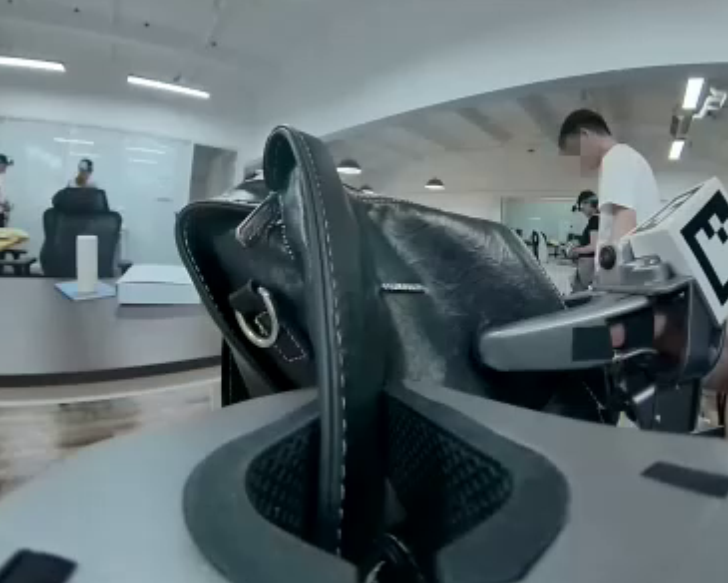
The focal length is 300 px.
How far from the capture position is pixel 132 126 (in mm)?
3983

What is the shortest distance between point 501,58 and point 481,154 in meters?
5.43

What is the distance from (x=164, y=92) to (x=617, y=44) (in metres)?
6.45

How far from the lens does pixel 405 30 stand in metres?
2.36

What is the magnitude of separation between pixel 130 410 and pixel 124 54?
5491 millimetres

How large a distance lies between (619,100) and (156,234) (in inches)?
335.95

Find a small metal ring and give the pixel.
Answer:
(254,314)

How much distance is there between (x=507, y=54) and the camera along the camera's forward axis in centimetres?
175.6

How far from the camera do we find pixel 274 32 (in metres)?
3.30

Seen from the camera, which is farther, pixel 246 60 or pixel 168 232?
pixel 168 232

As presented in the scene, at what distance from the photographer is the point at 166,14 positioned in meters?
2.64

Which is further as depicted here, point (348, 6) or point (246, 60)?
point (246, 60)

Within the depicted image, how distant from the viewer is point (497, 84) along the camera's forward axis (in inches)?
74.45

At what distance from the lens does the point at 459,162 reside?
7104 mm

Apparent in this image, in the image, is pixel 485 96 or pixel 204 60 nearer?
pixel 485 96

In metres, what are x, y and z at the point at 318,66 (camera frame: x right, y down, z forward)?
(-0.669, -3.135, 3.477)

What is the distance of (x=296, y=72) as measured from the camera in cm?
389.1

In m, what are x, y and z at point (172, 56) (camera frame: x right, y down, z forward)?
(-3.226, -3.705, 3.507)
